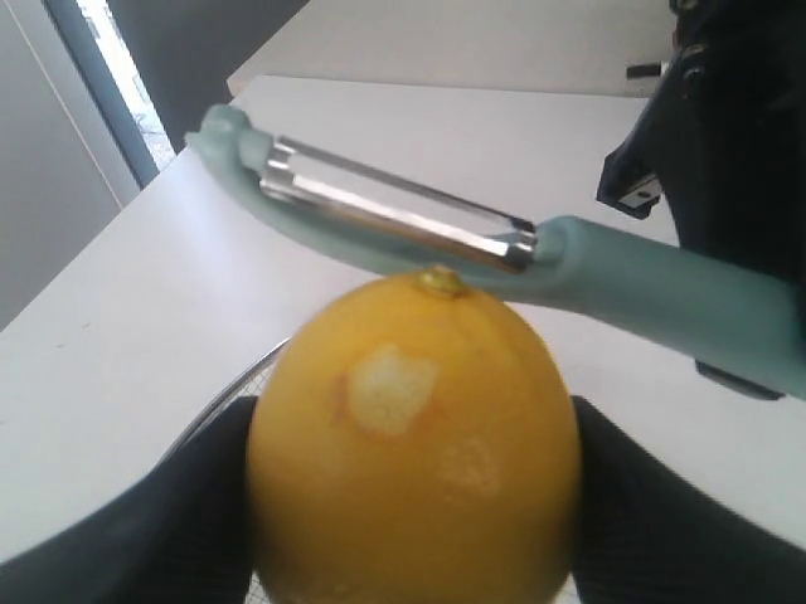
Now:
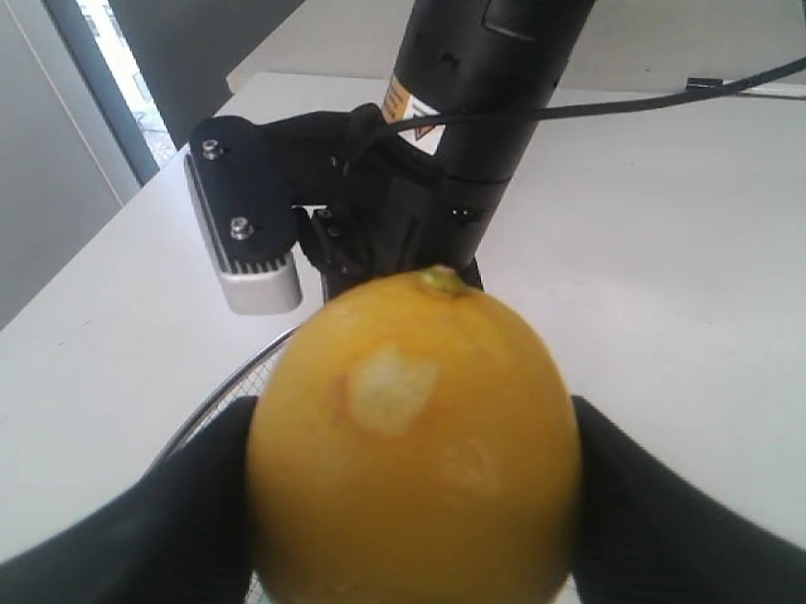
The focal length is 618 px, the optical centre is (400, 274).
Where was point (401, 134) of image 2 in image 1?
moved
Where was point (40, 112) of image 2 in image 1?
[40, 114]
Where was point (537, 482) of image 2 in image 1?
moved
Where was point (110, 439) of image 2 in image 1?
[110, 444]
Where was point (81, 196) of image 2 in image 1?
[79, 198]
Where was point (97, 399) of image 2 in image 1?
[97, 403]
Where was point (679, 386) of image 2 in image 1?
[683, 393]
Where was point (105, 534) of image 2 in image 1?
on the gripper
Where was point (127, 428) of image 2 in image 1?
[127, 433]
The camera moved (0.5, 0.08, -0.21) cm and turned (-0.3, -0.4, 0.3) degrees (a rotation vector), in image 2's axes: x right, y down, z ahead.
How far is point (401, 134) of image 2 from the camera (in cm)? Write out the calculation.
Match in image 1: it moved, so can't triangulate
Depth by eye: about 23.9 cm
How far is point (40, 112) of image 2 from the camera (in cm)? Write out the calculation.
Match in image 1: (40, 114)
Lens distortion: small
With the camera's turn undone = (40, 114) rotated by (0.3, 0.4, -0.3) degrees = (44, 113)
Disparity in x = 44 - 40 = 4 px, too small to triangulate
Depth by eye: about 70.1 cm
